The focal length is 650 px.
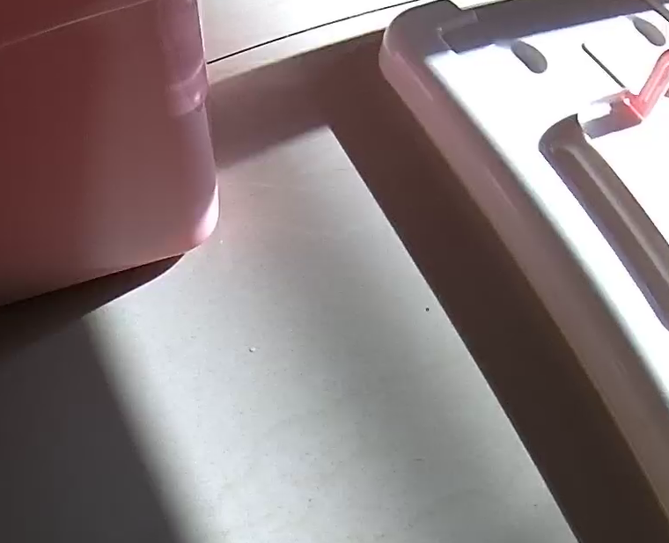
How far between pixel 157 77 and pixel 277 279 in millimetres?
100

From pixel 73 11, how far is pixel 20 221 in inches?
3.26

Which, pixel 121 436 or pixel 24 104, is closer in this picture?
pixel 24 104

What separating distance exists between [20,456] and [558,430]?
0.616ft

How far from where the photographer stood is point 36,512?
7.54 inches

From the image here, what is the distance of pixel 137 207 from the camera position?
0.20m

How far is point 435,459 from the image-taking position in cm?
20.8

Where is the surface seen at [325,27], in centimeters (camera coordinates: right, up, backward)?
(-0.2, 12.3, -31.5)

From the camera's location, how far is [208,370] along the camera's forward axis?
220mm

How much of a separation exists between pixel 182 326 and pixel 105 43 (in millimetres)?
115

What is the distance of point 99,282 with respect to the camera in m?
0.24

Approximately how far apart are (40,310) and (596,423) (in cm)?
20.9

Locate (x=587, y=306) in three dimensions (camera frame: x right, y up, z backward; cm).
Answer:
(9.0, -0.9, -22.2)

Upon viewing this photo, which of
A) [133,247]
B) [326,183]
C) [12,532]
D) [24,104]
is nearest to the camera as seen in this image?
[24,104]

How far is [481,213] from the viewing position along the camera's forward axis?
10.19 inches

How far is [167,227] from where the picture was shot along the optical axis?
0.22 metres

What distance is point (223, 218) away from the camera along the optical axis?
253mm

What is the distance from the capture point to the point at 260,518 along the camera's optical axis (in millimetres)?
196

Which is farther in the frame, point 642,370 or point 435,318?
point 435,318

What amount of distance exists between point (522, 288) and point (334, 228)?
7.5cm

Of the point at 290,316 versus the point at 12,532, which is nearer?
the point at 12,532

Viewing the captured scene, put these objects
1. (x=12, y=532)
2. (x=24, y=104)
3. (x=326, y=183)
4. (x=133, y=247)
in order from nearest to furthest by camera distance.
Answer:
(x=24, y=104) < (x=12, y=532) < (x=133, y=247) < (x=326, y=183)

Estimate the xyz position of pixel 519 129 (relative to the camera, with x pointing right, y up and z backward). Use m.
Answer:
(0.076, 0.059, -0.257)
